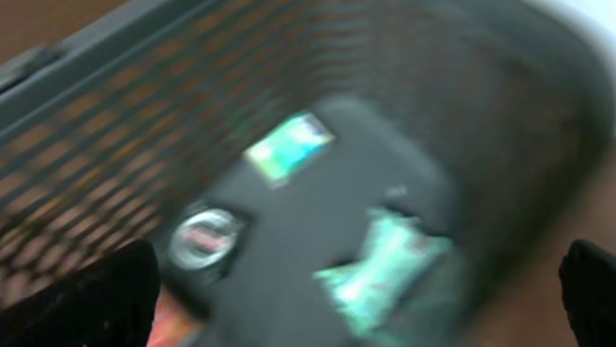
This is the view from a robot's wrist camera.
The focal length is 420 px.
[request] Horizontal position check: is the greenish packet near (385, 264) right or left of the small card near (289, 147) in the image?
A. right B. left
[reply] A.
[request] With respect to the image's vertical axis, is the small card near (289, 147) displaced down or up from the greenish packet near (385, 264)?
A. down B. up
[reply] B.
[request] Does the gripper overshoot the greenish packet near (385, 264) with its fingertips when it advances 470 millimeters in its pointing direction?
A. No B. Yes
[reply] B.
